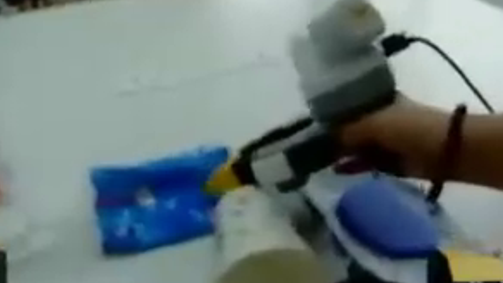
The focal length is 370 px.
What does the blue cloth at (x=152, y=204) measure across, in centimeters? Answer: I'd say 9.8 cm.
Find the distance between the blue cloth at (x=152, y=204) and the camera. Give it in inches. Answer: About 12.0 in.
